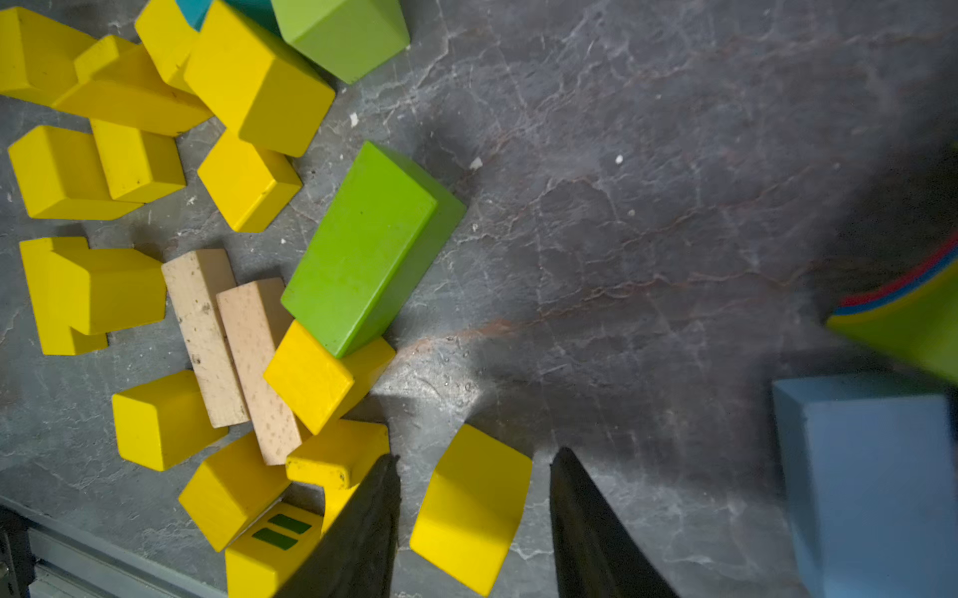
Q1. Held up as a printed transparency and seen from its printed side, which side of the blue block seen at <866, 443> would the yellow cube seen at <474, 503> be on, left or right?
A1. Left

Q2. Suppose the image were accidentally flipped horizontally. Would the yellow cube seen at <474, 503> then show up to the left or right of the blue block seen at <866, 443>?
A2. Right

